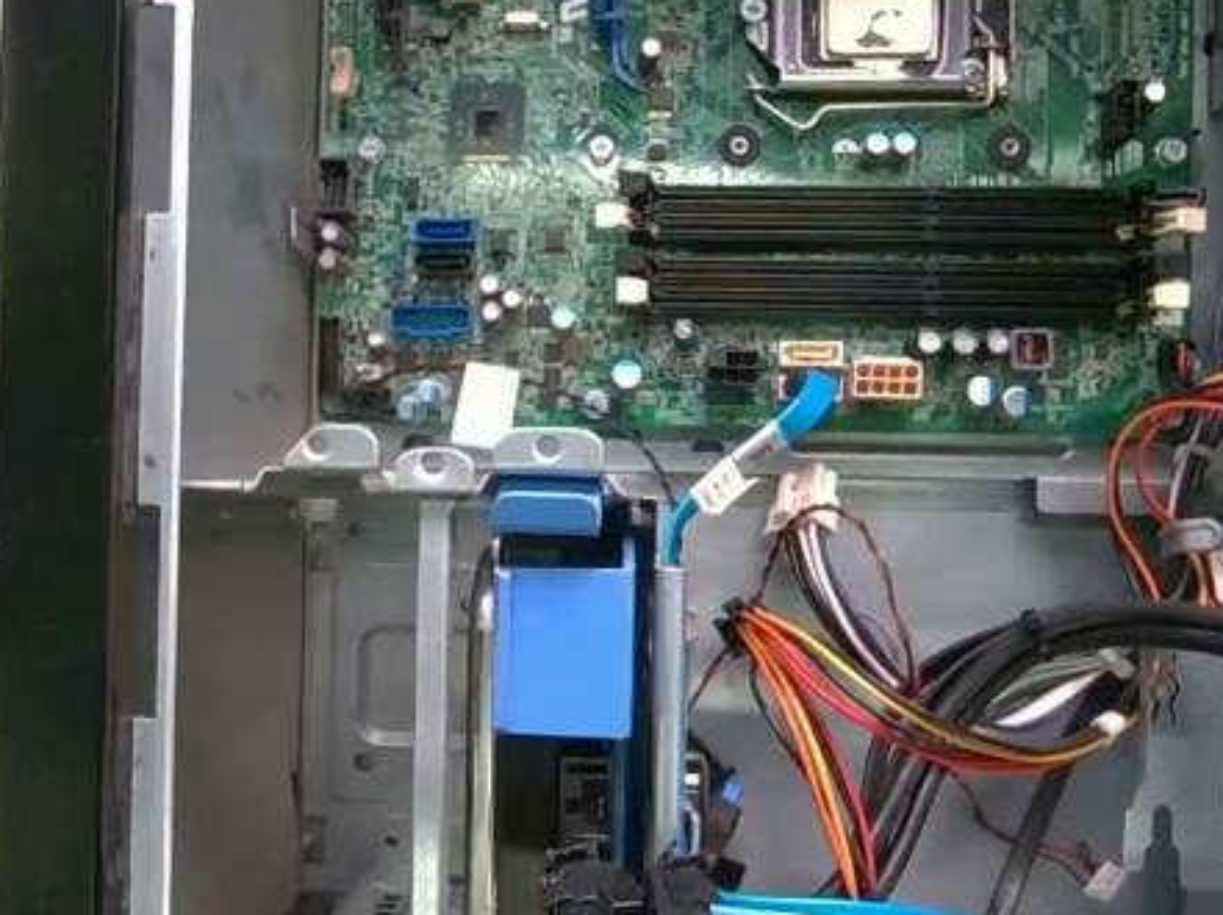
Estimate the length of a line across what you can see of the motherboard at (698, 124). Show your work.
True size ≈ 24.8 cm
Opposite edges: (323, 124), (1191, 124)
Size in the image = 1191 - 323 = 868 px
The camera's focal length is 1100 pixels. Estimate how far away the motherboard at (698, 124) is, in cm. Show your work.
Distance = focal length · true size / size in the image = 1100 · 24.8 / 868 = 31.4 cm
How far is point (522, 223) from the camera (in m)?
0.318
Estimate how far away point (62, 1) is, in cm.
16.3
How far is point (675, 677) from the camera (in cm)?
18.3
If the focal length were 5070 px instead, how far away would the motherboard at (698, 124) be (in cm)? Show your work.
Distance = focal length · true size / size in the image = 5070 · 24.8 / 868 = 144.9 cm
